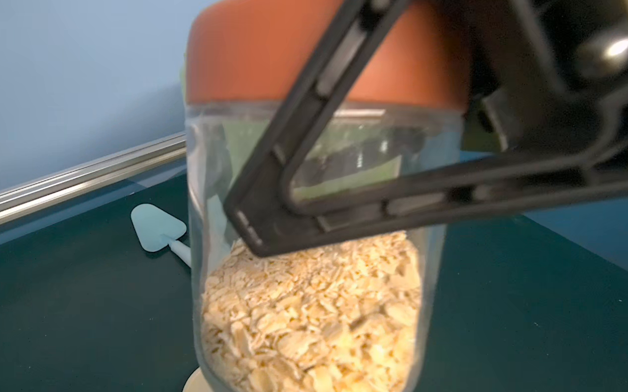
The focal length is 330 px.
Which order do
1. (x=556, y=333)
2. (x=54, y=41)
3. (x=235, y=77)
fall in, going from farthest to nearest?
(x=556, y=333)
(x=54, y=41)
(x=235, y=77)

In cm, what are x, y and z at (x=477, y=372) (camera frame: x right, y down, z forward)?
(18.8, 19.4, 39.5)

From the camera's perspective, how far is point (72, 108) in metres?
0.442

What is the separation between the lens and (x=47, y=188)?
16.75 inches

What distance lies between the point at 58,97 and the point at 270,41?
1.628 feet

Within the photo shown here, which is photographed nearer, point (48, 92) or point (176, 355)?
point (176, 355)

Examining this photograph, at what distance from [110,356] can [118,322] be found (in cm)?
3.9

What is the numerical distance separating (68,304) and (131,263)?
0.087 meters

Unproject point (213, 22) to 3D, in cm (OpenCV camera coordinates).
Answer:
(-2.3, -3.6, 7.7)

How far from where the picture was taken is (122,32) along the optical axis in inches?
17.56

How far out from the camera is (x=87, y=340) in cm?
34.8

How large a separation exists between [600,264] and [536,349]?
0.226m

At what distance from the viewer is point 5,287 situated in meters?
0.379

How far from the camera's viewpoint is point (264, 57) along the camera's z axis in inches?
2.76

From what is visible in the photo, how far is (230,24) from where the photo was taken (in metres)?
0.073

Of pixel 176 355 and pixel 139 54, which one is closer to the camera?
pixel 176 355

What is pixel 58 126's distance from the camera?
1.436 feet

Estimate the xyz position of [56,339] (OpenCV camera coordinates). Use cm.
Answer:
(-29.7, 15.5, 34.3)

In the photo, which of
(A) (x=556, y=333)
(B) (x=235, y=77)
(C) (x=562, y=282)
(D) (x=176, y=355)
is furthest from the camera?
(C) (x=562, y=282)

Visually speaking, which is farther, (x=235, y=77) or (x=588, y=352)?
(x=588, y=352)

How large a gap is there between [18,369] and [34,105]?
30.5 cm

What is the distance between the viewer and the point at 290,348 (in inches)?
3.35

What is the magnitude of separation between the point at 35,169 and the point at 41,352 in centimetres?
24.6
